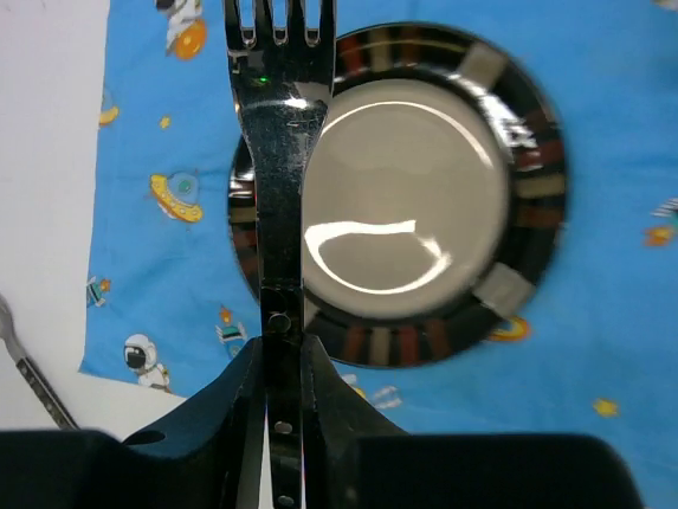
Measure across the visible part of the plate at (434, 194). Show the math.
Actual size ≈ 21.0 cm
Edges: (435, 26), (435, 360)
Size in pixels = 360 - 26 = 334 px
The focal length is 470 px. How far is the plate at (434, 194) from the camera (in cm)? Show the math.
Depth = focal length × actual size / size in pixels = 470 × 21.0 / 334 = 29.6 cm
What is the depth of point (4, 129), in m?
0.469
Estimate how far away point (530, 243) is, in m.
0.278
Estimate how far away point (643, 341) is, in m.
0.272
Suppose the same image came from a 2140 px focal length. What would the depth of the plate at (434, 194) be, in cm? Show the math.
Depth = focal length × actual size / size in pixels = 2140 × 21.0 / 334 = 134.6 cm
